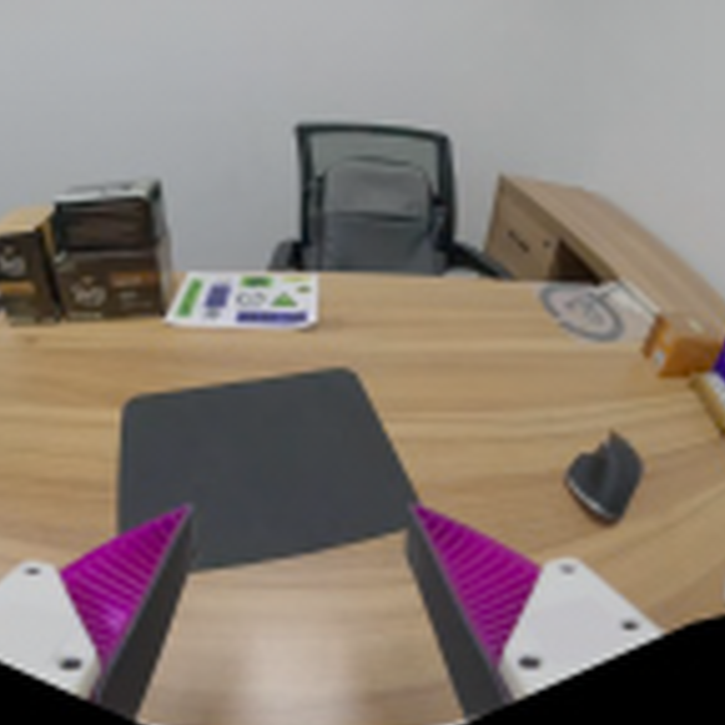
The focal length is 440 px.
- Find the distance between the point at (294, 208) and the pale wood-grain tabletop at pixel (495, 385).
- Roughly 141.4 cm.
- what is distance between the point at (299, 224) and the point at (148, 118)
- I'd say 91.7 cm.
- I'm wondering how far the point at (405, 57) is from the point at (37, 339).
- approx 154.4 cm
- Tell me how far into the scene the point at (309, 576) sits, measured from the camera.
- Its depth is about 31.0 cm.
- For the point at (37, 339) and the point at (299, 224), whose distance to the camera is larger?
- Probably the point at (299, 224).
